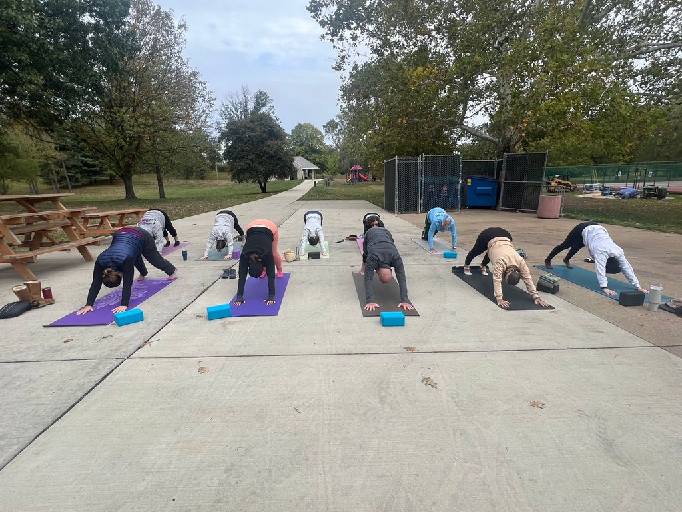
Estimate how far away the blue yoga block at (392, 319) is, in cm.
401.6
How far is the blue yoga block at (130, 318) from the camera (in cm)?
412.1
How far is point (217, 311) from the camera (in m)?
4.285
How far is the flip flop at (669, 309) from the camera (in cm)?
436.7
